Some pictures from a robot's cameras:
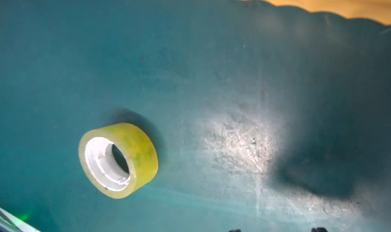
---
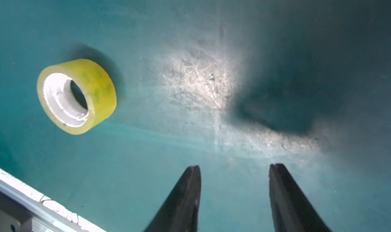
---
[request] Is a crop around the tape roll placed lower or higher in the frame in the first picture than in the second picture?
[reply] Lower
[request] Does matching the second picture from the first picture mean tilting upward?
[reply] No
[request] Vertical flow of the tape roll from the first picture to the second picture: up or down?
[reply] Up
